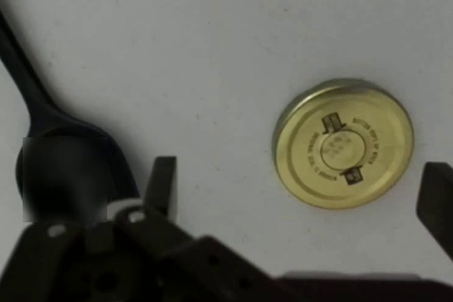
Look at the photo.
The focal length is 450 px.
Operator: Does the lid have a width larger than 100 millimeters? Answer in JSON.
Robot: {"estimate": false}
